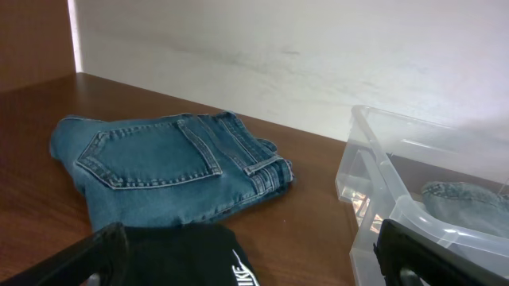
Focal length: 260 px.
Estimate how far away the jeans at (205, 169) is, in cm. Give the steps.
Actual span ≈ 28.0 cm
Edges: (69, 173), (290, 167)
Apparent span = sqrt((290 - 69)^2 + (173 - 167)^2) = 221 px
Depth = focal length * actual span / apparent span = 260 * 28.0 / 221 = 32.9 cm
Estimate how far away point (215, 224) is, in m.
0.288
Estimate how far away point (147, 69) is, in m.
0.638
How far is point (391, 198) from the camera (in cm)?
24.8
